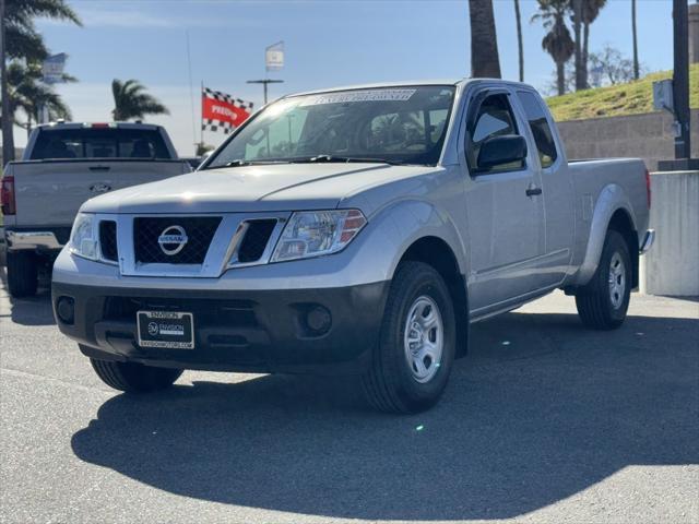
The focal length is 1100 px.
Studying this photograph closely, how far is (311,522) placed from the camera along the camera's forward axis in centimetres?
416

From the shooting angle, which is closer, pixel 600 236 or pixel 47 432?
pixel 47 432

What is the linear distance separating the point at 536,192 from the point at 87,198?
5117mm

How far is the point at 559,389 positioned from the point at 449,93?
1.93 meters

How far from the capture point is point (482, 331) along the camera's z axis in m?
8.88

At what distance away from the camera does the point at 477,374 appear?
6.97m

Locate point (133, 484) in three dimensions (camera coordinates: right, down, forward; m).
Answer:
(-0.92, 0.95, 4.70)

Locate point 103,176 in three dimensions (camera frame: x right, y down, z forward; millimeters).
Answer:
(-2427, -845, 10797)

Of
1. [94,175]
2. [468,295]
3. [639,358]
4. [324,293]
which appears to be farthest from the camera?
[94,175]

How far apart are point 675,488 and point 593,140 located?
109 ft

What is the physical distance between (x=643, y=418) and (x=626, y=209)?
3427mm

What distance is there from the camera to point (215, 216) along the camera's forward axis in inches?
209

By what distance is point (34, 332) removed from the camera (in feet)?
29.9

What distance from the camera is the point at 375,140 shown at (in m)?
6.53

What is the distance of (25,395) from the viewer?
6480 mm

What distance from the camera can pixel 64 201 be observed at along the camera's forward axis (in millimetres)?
10672

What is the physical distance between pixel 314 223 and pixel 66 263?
147cm

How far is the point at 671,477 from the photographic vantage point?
15.5 feet

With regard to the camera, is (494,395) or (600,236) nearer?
(494,395)

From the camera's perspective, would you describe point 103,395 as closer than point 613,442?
No

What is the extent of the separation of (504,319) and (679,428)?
4.15 m

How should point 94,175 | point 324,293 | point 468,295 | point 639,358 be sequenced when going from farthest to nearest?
point 94,175 → point 639,358 → point 468,295 → point 324,293

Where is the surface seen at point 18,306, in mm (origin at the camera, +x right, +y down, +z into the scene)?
(-3366, 449, 11125)
